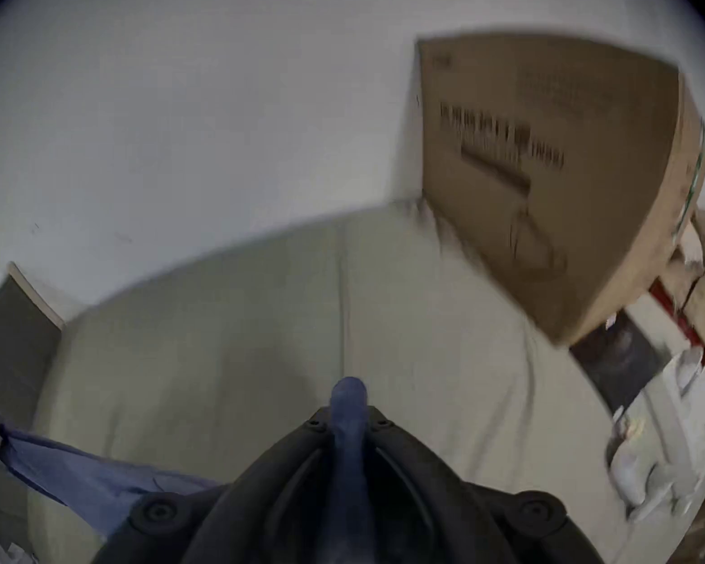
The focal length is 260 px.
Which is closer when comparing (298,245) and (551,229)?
(551,229)

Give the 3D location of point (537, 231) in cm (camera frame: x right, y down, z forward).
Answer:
(31.2, -9.1, 35.8)

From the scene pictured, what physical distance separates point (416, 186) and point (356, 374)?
61.8 centimetres

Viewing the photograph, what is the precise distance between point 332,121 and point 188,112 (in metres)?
0.353

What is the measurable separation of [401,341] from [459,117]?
0.488 meters

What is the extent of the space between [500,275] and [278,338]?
449 millimetres

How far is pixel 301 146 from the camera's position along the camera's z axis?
587 mm

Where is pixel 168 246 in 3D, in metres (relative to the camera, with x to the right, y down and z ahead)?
(-0.544, -0.118, 0.631)

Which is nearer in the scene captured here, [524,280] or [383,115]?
[524,280]

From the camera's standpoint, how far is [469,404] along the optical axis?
30.0cm

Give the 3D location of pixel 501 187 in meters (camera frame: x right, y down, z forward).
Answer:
(0.283, -0.184, 0.420)

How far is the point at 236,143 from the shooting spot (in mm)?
529

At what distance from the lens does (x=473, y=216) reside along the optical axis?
538 mm

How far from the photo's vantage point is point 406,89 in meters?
0.544

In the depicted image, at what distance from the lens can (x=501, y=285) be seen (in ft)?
1.470

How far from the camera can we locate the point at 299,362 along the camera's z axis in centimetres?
38.0

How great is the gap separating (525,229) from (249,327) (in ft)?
1.744

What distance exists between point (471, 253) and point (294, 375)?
43.3 cm

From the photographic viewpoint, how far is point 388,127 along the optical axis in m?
0.610

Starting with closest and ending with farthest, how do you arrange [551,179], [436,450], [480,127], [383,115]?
[436,450] → [551,179] → [480,127] → [383,115]

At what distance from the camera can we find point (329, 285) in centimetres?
49.5

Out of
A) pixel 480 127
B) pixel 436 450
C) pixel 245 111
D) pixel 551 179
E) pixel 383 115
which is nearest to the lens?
pixel 436 450

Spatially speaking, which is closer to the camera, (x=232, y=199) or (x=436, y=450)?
(x=436, y=450)
